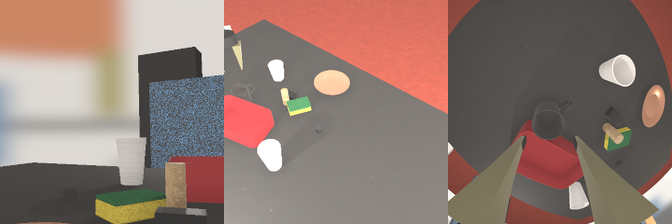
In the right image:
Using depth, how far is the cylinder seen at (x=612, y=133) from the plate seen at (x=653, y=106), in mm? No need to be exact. 257 millimeters
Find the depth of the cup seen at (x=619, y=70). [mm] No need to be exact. 247 millimeters
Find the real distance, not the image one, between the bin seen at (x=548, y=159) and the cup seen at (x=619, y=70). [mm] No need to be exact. 351 millimeters
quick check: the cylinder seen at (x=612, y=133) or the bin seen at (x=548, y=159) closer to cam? The cylinder
